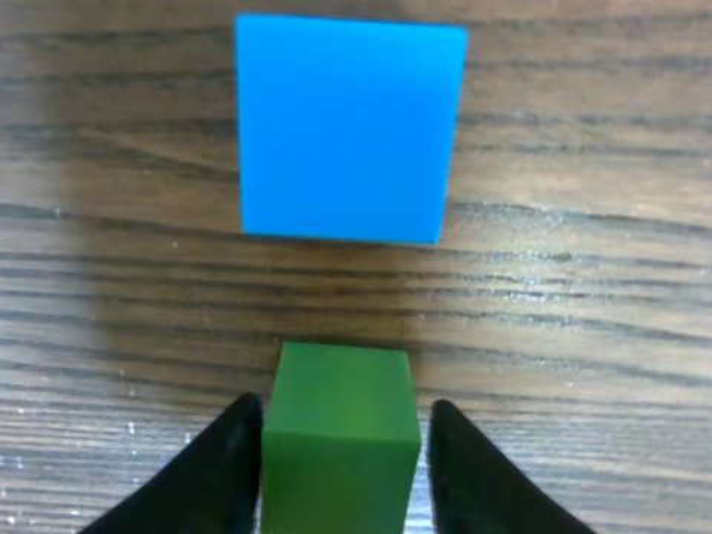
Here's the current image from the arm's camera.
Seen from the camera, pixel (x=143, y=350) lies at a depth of 4 in.
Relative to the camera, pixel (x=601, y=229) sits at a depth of 4 in.
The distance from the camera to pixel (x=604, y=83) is 3 in.
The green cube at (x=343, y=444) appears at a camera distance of 3 in.
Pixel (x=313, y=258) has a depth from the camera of 4 in.
